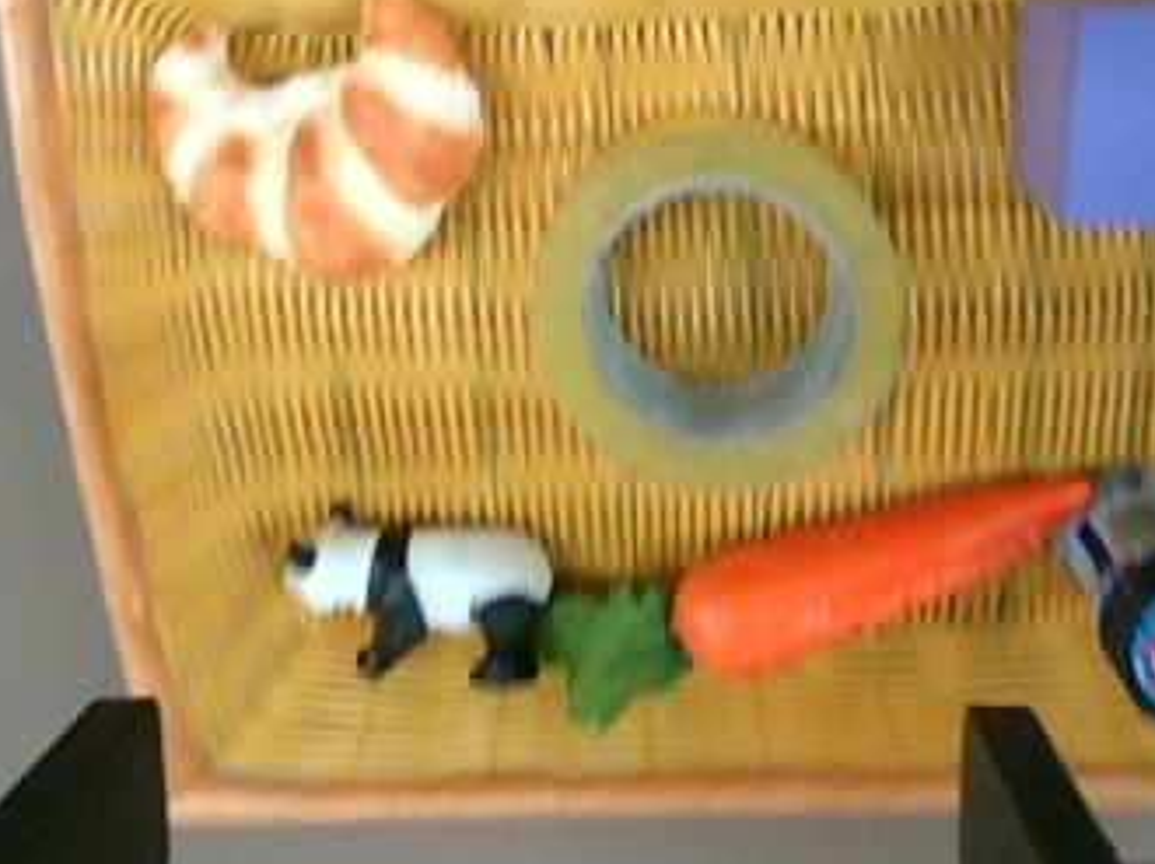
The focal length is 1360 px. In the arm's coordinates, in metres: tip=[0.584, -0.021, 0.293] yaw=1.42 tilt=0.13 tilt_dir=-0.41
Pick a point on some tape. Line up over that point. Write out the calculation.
Tape: at (715, 299)
Spot straight below the gripper: (646, 275)
Offset right in the image ≈ 0.023 m
Offset up in the image ≈ -0.008 m
Image right, in the arm's axes = (cos(yaw), sin(yaw)) = (cos(1.42), sin(1.42)) = (0.150, 0.989)
Image up, in the arm's axes = (-sin(yaw), cos(yaw)) = (-0.989, 0.150)
Move = offset right · image right + offset up · image up = 0.023 · (0.150, 0.989) + (-0.008) · (-0.989, 0.150) = (0.011, 0.022) m
New position = tip + move = (0.584, -0.021) + (0.011, 0.022) = (0.595, 0.001) m
Distance to move = √(0.011² + 0.022²) = 0.025 m
Lined up before moving (within 0.02 m)? 0.025 ≥ 0.02, so no
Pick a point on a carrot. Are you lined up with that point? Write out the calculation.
Carrot: at (883, 578)
Spot straight below the gripper: (646, 275)
Offset right in the image ≈ 0.077 m
Offset up in the image ≈ -0.095 m
Image right, in the arm's axes = (cos(yaw), sin(yaw)) = (cos(1.42), sin(1.42)) = (0.150, 0.989)
Image up, in the arm's axes = (-sin(yaw), cos(yaw)) = (-0.989, 0.150)
Move = offset right · image right + offset up · image up = 0.077 · (0.150, 0.989) + (-0.095) · (-0.989, 0.150) = (0.106, 0.062) m
New position = tip + move = (0.584, -0.021) + (0.106, 0.062) = (0.690, 0.041) m
Distance to move = √(0.106² + 0.062²) = 0.123 m
Lined up (within 0.02 m)? 0.123 ≥ 0.02, so no
